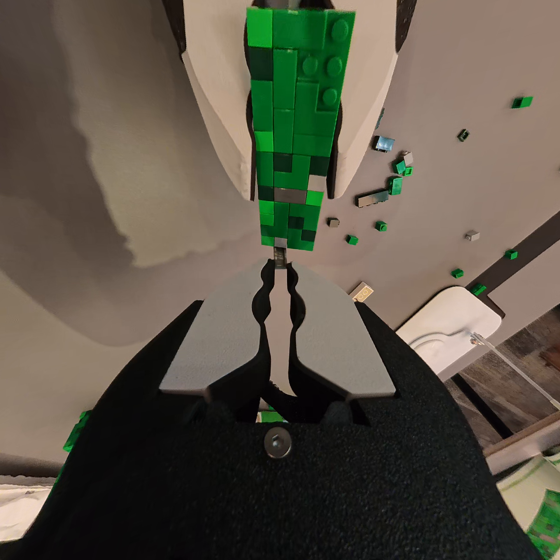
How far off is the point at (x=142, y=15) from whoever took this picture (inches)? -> 6.2 inches
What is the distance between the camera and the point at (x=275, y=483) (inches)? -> 1.7 inches
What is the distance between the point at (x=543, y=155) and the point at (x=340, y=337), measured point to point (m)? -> 0.345 meters
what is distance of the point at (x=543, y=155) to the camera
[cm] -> 24.9 centimeters
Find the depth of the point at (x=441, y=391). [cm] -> 6.4 centimeters
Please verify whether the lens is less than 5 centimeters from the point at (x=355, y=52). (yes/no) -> no
